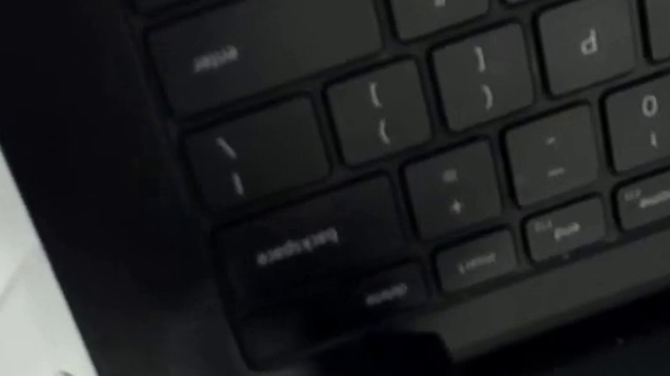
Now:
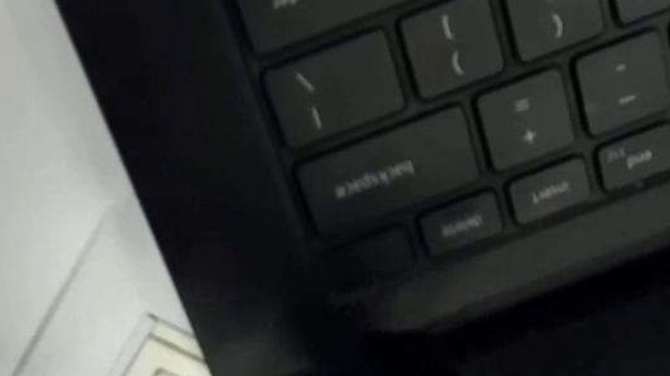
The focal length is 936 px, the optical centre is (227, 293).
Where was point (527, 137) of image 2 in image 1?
[454, 207]
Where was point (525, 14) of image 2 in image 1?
[454, 84]
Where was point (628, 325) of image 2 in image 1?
out of view
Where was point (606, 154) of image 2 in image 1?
[534, 226]
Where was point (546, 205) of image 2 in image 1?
[472, 276]
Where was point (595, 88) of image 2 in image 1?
[524, 160]
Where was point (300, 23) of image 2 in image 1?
[222, 87]
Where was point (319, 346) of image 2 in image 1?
out of view
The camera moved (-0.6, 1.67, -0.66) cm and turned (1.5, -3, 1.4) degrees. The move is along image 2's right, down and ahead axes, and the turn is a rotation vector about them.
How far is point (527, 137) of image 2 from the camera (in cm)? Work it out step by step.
In image 1: (454, 207)
Lens distortion: small
Without the rotation = (454, 207) rotated by (-1.5, 3, -1.4) degrees = (504, 224)
Shift in y = 224 − 137 = 87 px
Pixels from centre = 224 − 293 = -69 px
Depth = (focal length × move down − pixels from centre × move ahead) ÷ shift = (936 × 1.67 − (-69) × (-0.66)) ÷ 87 = (1563.12 − 45.54) ÷ 87 = 1517.58 ÷ 87 = 17.4 cm
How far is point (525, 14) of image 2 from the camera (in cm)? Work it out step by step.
In image 1: (454, 84)
Lens distortion: small
Without the rotation = (454, 84) rotated by (-1.5, 3, -1.4) degrees = (500, 101)
Shift in y = 101 − 14 = 87 px
Pixels from centre = 101 − 293 = -192 px
Depth = (focal length × move down − pixels from centre × move ahead) ÷ shift = (936 × 1.67 − (-192) × (-0.66)) ÷ 87 = (1563.12 − 126.72) ÷ 87 = 1436.4 ÷ 87 = 16.5 cm
